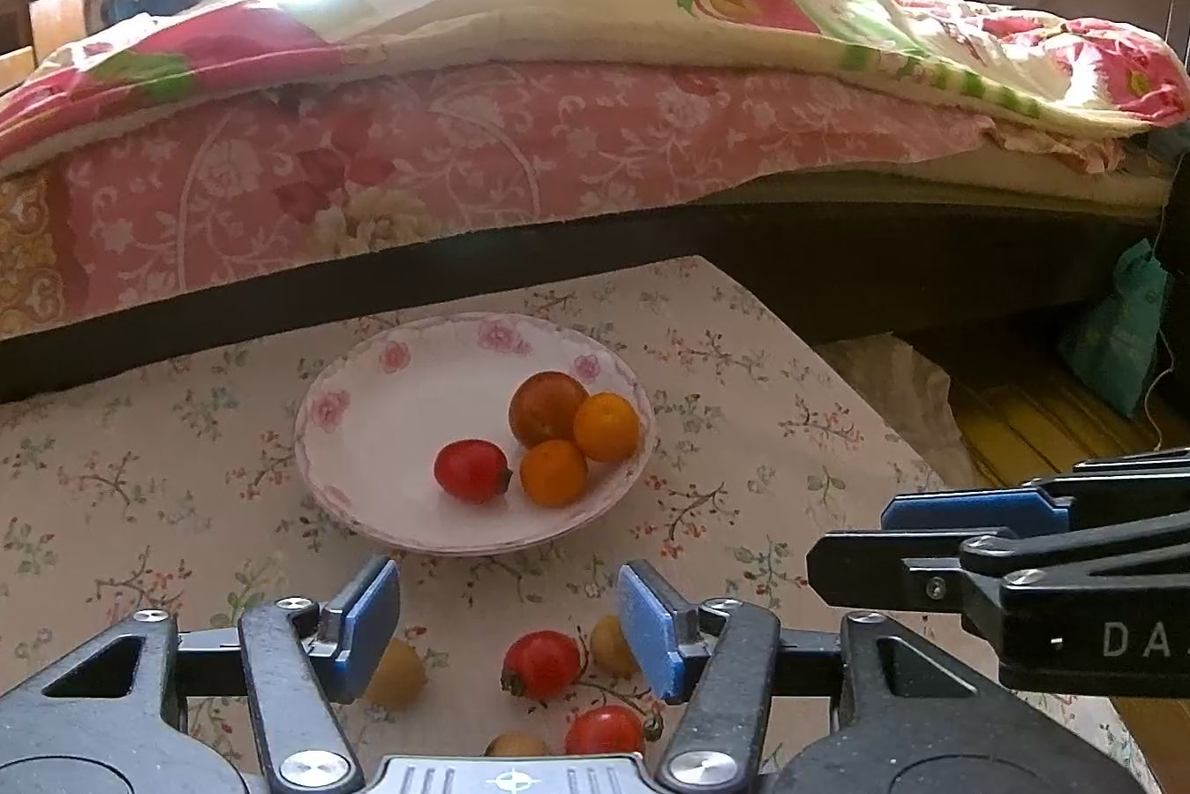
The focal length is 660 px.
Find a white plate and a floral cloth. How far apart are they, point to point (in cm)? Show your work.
White plate: at (428, 384), depth ≈ 38.5 cm
Floral cloth: at (149, 487), depth ≈ 33.1 cm
Gap across the image ≈ 16.6 cm
Depth gap = 38.5 - 33.1 = 5.4 cm
Distance = √(gap across the image² + depth gap²) = √(16.6² + 5.4²) = 17.5 cm
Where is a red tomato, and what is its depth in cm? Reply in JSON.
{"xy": [541, 667], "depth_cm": 23.7}
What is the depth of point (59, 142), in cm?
33.0
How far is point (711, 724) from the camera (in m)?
0.067
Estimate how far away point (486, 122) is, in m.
0.413
